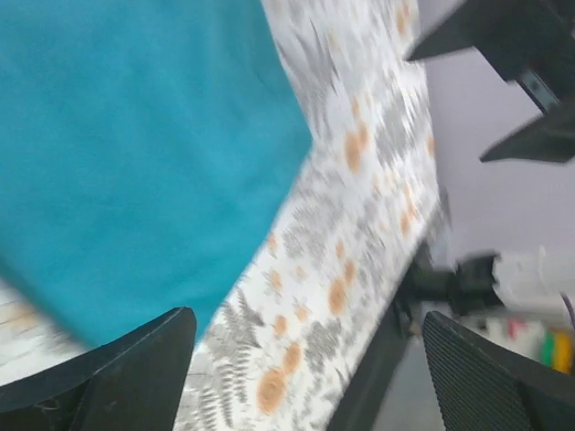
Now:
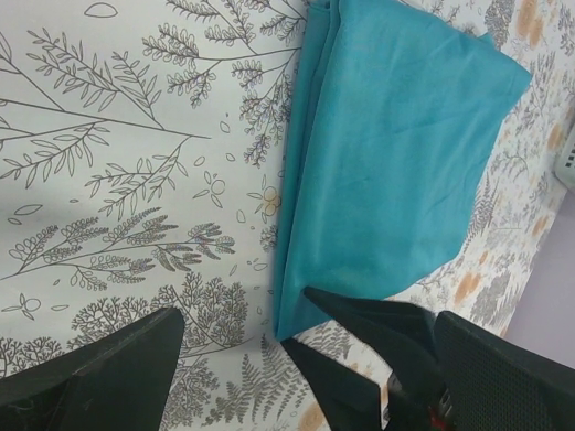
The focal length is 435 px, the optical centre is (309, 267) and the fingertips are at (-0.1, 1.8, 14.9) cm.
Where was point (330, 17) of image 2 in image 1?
out of view
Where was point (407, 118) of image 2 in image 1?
[108, 94]
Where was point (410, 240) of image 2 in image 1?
[226, 202]
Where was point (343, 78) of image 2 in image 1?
out of view
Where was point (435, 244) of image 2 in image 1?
[269, 169]
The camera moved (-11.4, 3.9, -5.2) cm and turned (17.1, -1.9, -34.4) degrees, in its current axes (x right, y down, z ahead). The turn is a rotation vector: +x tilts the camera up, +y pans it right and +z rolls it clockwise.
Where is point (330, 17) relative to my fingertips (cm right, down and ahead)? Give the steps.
Same point in image 1: out of view, so can't triangulate
Depth by eye ≈ 20.9 cm
Right of the camera ≈ 1.0 cm
Down from the camera ≈ -12.2 cm
From the fingertips = (right, down, depth) - fingertips = (1.0, -12.2, 20.9) - (-0.1, 1.8, 14.9) = (1.1, -14.0, 6.0) cm
Between the fingers? no
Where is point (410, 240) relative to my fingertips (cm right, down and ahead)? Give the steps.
Same point in image 1: (226, 202)
Lens distortion: small
With the camera's turn undone = (226, 202) rotated by (-17.1, 1.9, 34.4) degrees = (254, 294)
Parallax in x = 254 - 410 = -156 px
Pixels from centre = 254 - 309 = -55 px
Depth = (focal length * move right - pixels from centre * move ahead) / parallax = (435 * (-11.4) - (-55) * (-5.2)) / (-156) = (-4959 - 286) / (-156) = -5245 / (-156) = 33.6 cm
Right of the camera = (x - centre x) * depth / focal length = (410 - 309) * 33.6 / 435 = 7.8 cm
Down from the camera = (y - centre y) * depth / focal length = (240 - 267) * 33.6 / 435 = -2.1 cm
From the fingertips = (right, down, depth) - fingertips = (7.8, -2.1, 33.6) - (-0.1, 1.8, 14.9) = (7.9, -3.9, 18.7) cm
Between the fingers? no
